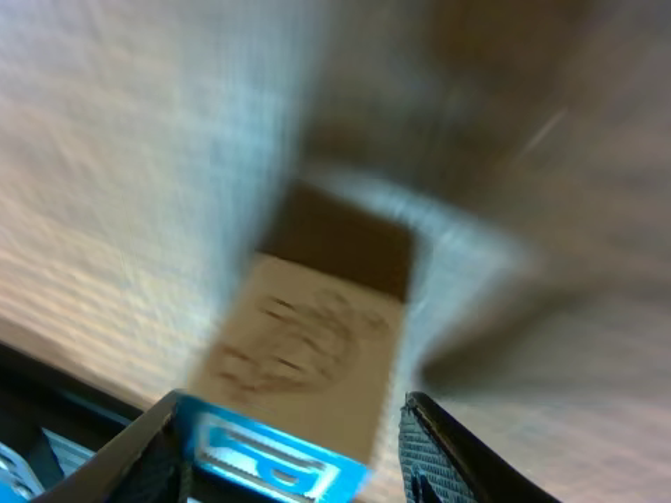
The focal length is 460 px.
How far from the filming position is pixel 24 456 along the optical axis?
13.7 cm

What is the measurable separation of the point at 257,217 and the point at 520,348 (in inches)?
2.03

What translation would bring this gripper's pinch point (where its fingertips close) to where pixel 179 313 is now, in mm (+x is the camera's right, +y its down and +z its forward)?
(-29, -19, 12)

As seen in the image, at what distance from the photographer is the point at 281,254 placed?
3.27 inches

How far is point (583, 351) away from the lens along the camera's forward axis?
3.10 inches

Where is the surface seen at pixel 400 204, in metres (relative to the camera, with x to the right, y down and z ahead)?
(0.009, -0.007, 0.069)

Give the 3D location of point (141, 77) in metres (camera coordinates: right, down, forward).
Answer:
(-0.029, -0.026, 0.065)

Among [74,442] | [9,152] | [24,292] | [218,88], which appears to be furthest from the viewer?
[74,442]

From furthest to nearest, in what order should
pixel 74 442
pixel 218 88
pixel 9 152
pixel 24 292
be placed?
pixel 74 442 → pixel 24 292 → pixel 9 152 → pixel 218 88

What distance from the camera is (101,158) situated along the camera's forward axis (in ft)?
0.26

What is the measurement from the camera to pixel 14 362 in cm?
15.2

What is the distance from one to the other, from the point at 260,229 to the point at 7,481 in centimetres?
15.8

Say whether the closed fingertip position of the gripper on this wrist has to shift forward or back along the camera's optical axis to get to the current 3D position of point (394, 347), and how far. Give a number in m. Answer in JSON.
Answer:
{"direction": "back", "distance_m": 0.017}

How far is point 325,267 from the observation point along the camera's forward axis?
0.270 ft

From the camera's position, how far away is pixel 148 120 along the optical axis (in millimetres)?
70

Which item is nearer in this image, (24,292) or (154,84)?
(154,84)

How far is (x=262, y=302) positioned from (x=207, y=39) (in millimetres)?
43

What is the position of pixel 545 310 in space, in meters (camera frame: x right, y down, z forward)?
(0.033, 0.009, 0.075)

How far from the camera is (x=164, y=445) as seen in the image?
0.240ft

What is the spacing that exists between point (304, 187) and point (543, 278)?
0.04 metres

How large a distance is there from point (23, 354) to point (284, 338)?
0.13 m

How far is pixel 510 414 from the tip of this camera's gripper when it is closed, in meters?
0.04

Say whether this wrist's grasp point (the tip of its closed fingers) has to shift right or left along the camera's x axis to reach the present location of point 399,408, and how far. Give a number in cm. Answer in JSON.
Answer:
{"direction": "right", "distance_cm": 2.3}

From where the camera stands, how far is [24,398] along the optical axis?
0.14 metres

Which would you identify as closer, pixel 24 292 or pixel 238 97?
pixel 238 97

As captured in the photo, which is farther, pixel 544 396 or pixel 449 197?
pixel 544 396
